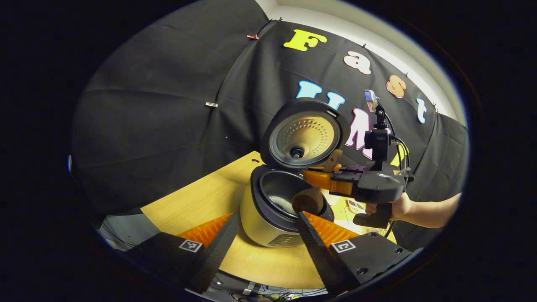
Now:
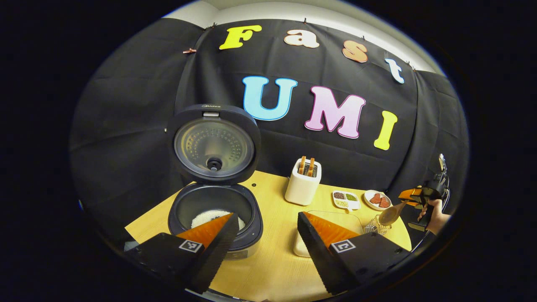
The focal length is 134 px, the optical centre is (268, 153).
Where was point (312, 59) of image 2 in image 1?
[362, 83]
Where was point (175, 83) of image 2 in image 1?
[230, 61]
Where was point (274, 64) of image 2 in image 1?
[330, 78]
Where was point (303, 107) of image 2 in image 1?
[343, 123]
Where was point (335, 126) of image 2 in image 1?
[362, 146]
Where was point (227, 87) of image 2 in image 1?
[281, 83]
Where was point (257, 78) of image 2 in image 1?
[312, 85]
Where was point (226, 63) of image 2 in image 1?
[287, 61]
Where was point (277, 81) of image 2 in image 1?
[328, 94]
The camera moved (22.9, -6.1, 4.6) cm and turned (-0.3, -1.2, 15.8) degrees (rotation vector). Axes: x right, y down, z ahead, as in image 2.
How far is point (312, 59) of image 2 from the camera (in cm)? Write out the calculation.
Same point in image 1: (362, 83)
Lens distortion: too large to triangulate
Estimated depth ≈ 59.9 cm
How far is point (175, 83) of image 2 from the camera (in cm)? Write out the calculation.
Same point in image 1: (230, 61)
Lens distortion: too large to triangulate
Estimated depth ≈ 66.6 cm
